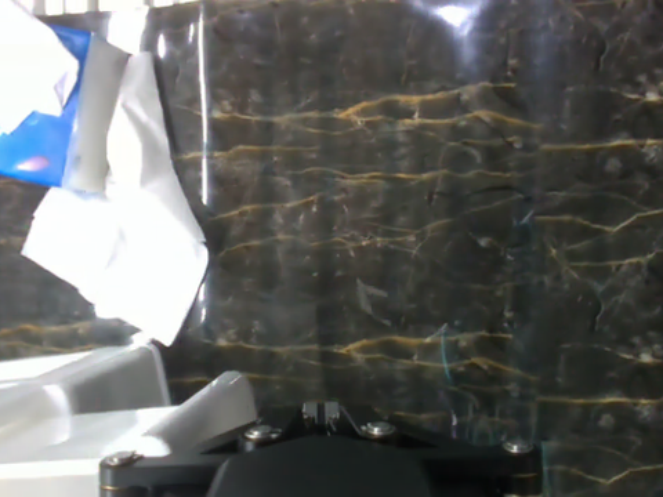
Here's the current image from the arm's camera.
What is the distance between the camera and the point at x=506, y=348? 37.3 cm
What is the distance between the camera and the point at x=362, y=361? 39.0 cm
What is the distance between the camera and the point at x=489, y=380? 37.6 cm
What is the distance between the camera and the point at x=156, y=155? 39.3 cm
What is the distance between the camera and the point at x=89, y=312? 42.7 cm
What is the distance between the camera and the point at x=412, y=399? 38.6 cm
